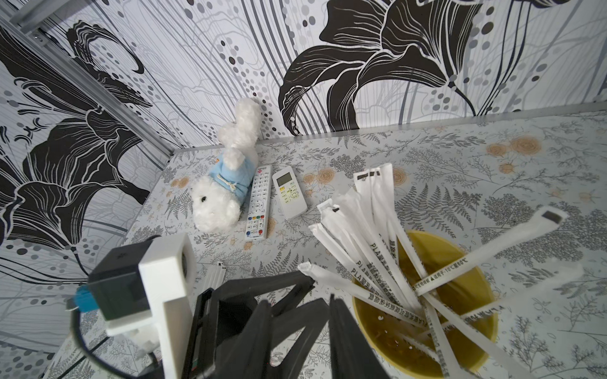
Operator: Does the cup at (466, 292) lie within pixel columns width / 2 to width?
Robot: Yes.
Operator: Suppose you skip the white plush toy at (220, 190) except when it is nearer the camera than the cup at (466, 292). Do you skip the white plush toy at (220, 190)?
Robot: Yes.
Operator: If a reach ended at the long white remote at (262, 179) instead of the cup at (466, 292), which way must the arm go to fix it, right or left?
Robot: Right.
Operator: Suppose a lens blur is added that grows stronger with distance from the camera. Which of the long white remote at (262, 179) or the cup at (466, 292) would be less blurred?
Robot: The cup.
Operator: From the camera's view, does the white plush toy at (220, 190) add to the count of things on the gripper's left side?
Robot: Yes.
